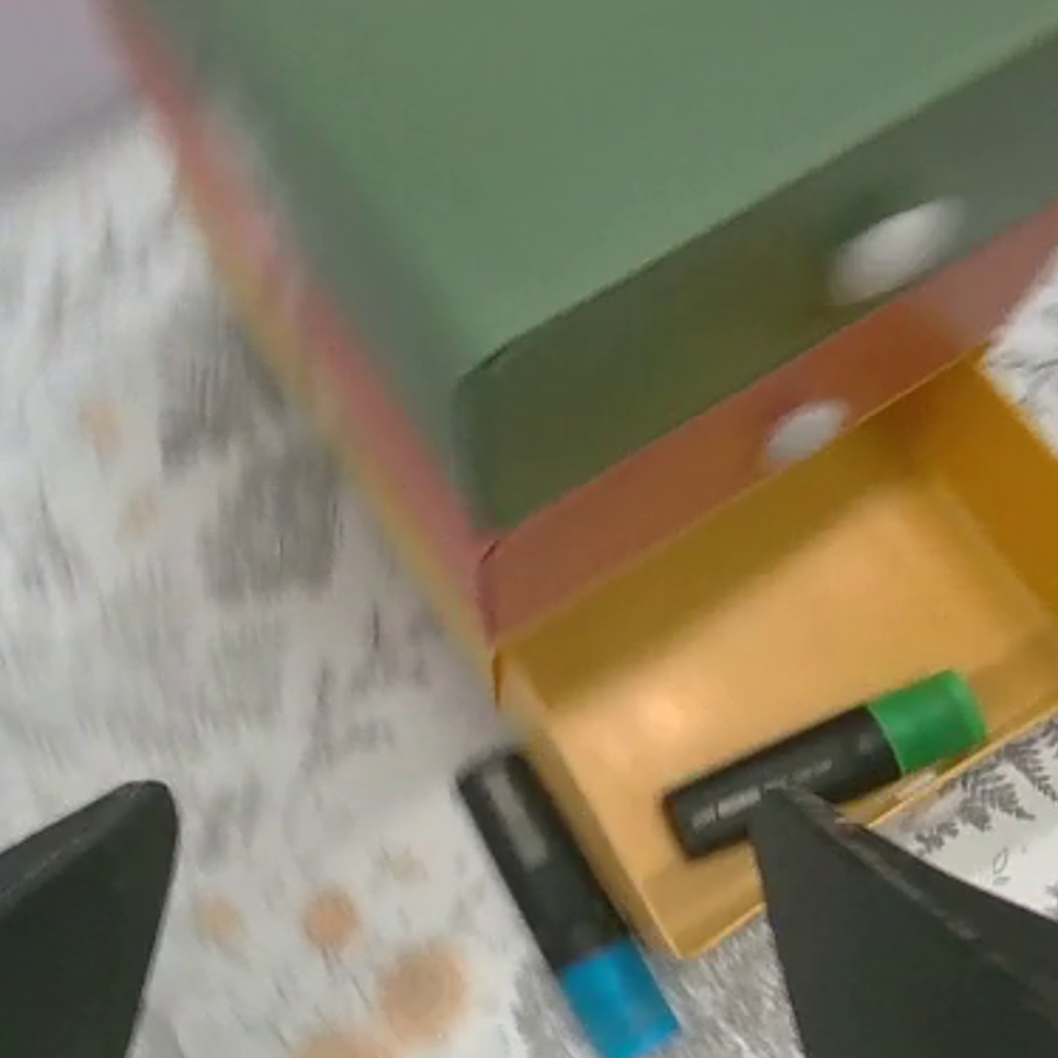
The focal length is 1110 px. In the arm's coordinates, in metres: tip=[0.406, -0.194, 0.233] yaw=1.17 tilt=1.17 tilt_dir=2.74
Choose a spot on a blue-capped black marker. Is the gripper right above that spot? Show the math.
Blue-capped black marker: pixel (567, 906)
Spot straight below the gripper: (467, 930)
Gap right in the picture ~ 0.031 m
Gap up in the picture ~ 0.007 m
Picture right, in the arm's axes = (cos(yaw), sin(yaw)) = (cos(1.17), sin(1.17)) = (0.390, 0.921)
Picture up, in the arm's axes = (-sin(yaw), cos(yaw)) = (-0.921, 0.390)
Move = gap right * picture right + gap up * picture up = 0.031 * (0.390, 0.921) + 0.007 * (-0.921, 0.390) = (0.006, 0.031) m
Target = tip + move = (0.406, -0.194) + (0.006, 0.031) = (0.412, -0.163) m
Length of the move = sqrt(0.006**2 + 0.031**2) = 0.032 m
Lined up (within 0.02 m)? 0.032 >= 0.02, so no
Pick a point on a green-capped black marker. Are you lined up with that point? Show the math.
Green-capped black marker: pixel (827, 768)
Spot straight below the gripper: (467, 930)
Gap right in the picture ~ 0.115 m
Gap up in the picture ~ 0.050 m
Picture right, in the arm's axes = (cos(yaw), sin(yaw)) = (cos(1.17), sin(1.17)) = (0.390, 0.921)
Picture up, in the arm's axes = (-sin(yaw), cos(yaw)) = (-0.921, 0.390)
Move = gap right * picture right + gap up * picture up = 0.115 * (0.390, 0.921) + 0.050 * (-0.921, 0.390) = (-0.001, 0.125) m
Target = tip + move = (0.406, -0.194) + (-0.001, 0.125) = (0.405, -0.069) m
Length of the move = sqrt((-0.001)**2 + 0.125**2) = 0.125 m
Lined up (within 0.02 m)? 0.125 >= 0.02, so no
